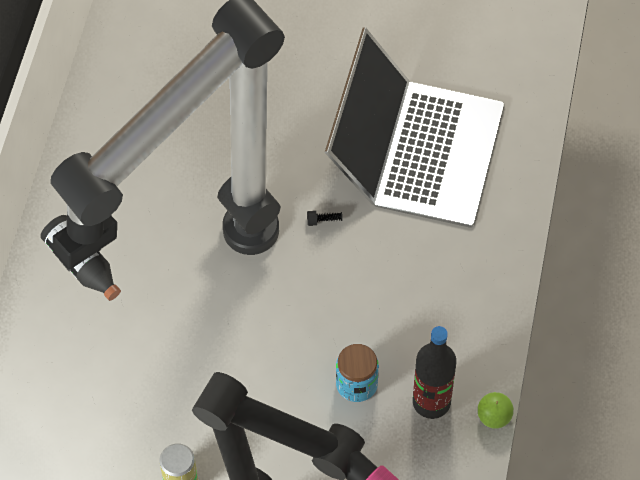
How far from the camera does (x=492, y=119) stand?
13.061ft

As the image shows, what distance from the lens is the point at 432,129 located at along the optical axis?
3968mm

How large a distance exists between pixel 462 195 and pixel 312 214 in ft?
1.04

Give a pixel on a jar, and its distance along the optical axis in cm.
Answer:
(357, 373), 359.0 cm

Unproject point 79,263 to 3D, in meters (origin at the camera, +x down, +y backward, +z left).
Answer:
(0.043, -3.426, 0.441)

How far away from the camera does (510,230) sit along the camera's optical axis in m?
3.86

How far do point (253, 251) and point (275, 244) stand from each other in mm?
55

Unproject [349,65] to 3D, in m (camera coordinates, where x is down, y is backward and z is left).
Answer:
(-0.380, -4.065, -0.064)

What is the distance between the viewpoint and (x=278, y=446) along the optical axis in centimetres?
363.2

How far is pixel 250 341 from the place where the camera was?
3.74 meters

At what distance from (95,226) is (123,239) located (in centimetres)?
52.3

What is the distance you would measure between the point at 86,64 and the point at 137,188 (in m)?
0.34

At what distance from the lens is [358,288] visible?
379.9 cm

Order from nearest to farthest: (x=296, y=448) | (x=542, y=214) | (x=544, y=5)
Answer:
(x=296, y=448) → (x=542, y=214) → (x=544, y=5)

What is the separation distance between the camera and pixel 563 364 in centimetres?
457.5

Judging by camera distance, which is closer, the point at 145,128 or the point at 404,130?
the point at 145,128

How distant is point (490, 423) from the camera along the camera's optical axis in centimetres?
360.8

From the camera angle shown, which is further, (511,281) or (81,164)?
(511,281)

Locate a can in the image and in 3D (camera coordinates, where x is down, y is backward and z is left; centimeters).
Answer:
(178, 463), at (41.7, -348.5, 26.4)
